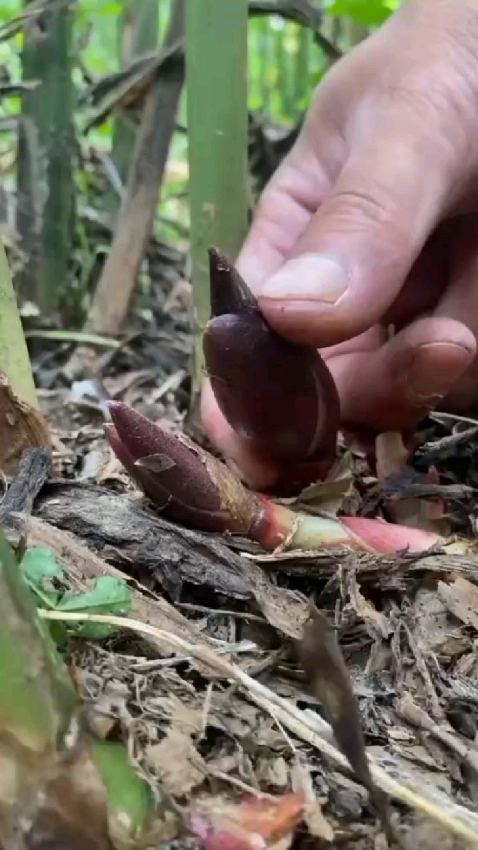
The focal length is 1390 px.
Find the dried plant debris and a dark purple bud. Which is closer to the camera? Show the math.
Dried plant debris: at (339, 704), depth ≈ 25.6 cm
Dark purple bud: at (266, 375), depth ≈ 33.8 cm
Compare the depths: 25.6 < 33.8
Answer: dried plant debris
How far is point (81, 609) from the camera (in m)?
0.283
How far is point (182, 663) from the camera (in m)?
0.287
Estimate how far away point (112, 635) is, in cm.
29.0
